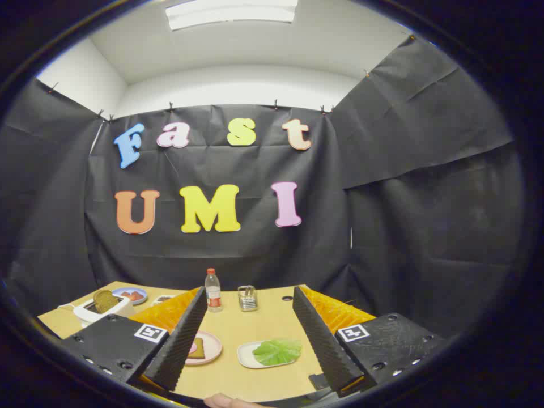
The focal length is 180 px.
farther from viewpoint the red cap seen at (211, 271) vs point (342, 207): point (342, 207)
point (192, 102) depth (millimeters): 1094
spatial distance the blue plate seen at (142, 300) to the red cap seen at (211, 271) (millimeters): 405
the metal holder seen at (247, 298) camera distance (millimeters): 662
